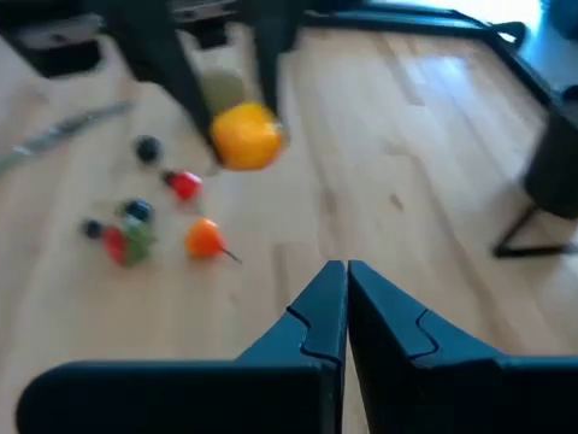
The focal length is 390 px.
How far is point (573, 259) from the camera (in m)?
0.373
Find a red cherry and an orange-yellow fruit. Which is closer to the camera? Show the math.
Red cherry: at (187, 182), depth: about 34.1 cm
Orange-yellow fruit: at (248, 138), depth: about 16.3 cm
Compare the depths: 16.3 < 34.1
Answer: orange-yellow fruit
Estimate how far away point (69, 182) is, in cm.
34.4
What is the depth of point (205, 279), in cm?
30.3
